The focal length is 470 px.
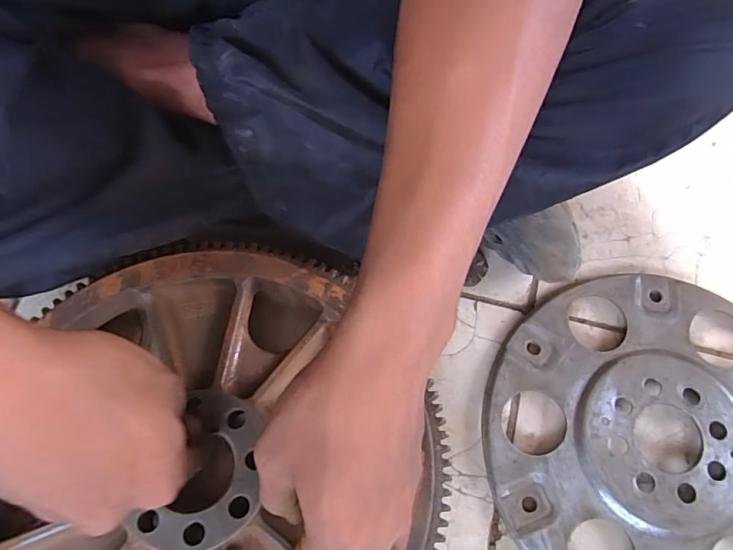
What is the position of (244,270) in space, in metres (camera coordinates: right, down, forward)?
(-0.087, -0.001, 0.354)

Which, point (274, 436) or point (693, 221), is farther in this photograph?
point (693, 221)

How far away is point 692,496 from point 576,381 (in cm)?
10.9

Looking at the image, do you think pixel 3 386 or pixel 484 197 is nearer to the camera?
pixel 3 386

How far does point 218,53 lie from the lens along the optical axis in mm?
337

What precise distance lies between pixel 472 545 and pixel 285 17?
0.381 metres

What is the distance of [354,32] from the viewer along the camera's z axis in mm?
305

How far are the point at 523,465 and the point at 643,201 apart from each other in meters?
0.267

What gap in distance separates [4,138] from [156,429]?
7.41 inches

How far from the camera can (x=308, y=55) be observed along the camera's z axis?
312 mm

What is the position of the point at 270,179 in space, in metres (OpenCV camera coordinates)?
(-0.066, -0.065, 0.349)

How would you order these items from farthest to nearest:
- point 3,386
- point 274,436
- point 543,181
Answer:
point 543,181, point 274,436, point 3,386

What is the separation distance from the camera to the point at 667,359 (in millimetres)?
346

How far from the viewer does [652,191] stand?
16.85 inches

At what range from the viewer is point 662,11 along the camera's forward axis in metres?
0.236

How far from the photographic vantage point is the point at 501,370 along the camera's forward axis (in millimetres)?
355

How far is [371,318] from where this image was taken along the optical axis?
20.6 centimetres

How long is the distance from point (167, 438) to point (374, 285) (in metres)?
0.119

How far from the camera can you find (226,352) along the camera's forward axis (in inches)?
13.14

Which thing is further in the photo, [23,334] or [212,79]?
[212,79]

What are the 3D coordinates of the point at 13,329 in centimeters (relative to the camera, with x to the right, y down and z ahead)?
(-12.7, 2.1, 18.1)

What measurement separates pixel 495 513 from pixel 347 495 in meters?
0.176

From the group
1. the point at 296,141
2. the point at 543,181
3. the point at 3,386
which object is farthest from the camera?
the point at 296,141
